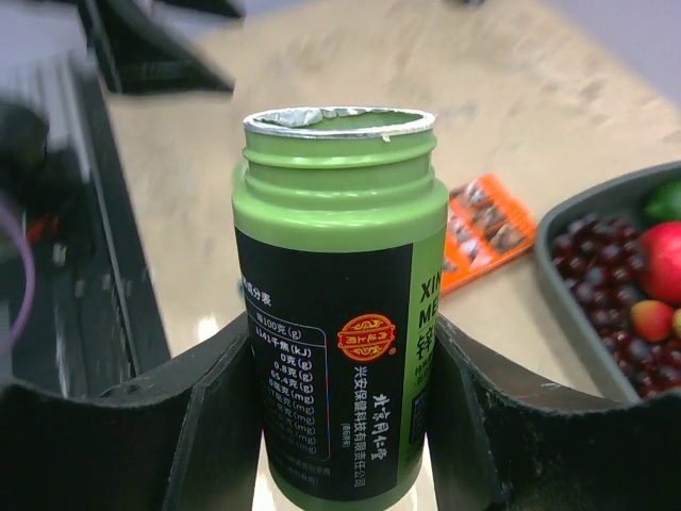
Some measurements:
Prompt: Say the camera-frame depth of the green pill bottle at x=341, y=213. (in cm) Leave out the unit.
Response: 7.7

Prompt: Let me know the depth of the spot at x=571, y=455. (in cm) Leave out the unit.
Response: 5.1

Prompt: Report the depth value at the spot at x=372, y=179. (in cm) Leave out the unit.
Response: 7.7

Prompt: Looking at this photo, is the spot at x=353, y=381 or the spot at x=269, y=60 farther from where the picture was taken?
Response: spot at x=269, y=60

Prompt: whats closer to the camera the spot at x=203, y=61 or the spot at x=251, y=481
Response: spot at x=251, y=481

